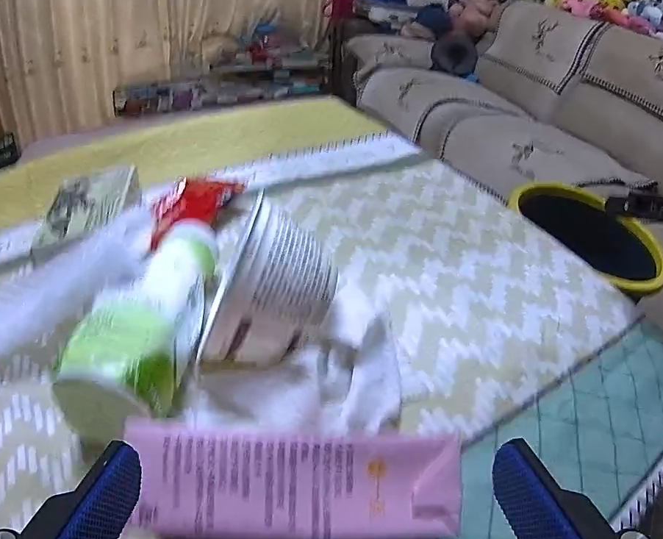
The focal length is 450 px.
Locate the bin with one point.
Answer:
(632,275)

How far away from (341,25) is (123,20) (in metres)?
1.377

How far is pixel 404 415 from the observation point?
0.238 meters

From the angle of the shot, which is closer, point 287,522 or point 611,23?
point 287,522

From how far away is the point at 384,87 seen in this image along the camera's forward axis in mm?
2054

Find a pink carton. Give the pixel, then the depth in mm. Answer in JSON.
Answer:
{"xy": [301, 488], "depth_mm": 138}

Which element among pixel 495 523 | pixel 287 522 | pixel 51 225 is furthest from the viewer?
pixel 51 225

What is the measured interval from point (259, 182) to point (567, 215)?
50.0cm

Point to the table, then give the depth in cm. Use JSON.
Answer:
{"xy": [499, 312], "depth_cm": 31.7}

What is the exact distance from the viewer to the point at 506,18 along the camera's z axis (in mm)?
2005

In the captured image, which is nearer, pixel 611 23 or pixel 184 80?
pixel 611 23

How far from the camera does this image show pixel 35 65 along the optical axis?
2.209 m

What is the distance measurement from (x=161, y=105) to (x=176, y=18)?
68.7cm

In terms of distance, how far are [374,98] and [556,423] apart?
2114mm

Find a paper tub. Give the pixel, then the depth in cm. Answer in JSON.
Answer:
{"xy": [272, 297], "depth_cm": 20.7}

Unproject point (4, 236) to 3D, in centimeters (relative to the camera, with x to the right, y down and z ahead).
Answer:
(-31.6, -4.3, 35.6)

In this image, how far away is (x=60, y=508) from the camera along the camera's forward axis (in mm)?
69

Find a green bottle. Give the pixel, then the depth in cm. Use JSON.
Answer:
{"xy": [139, 342], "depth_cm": 18.7}

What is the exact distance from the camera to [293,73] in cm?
264.4

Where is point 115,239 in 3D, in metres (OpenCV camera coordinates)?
(-0.126, -0.020, 0.243)

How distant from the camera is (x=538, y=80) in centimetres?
184.8

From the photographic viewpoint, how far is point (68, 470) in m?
0.185
